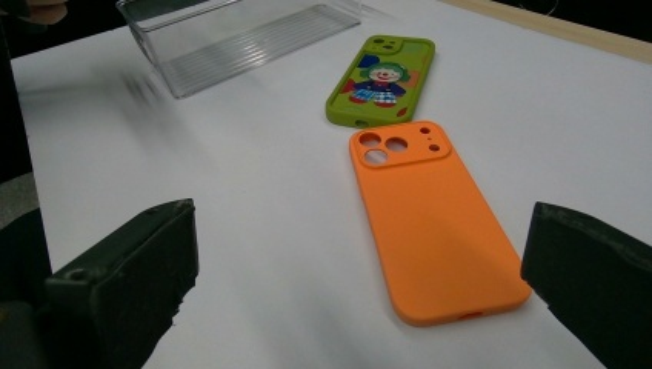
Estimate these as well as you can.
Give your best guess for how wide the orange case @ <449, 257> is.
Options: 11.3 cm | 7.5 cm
7.5 cm
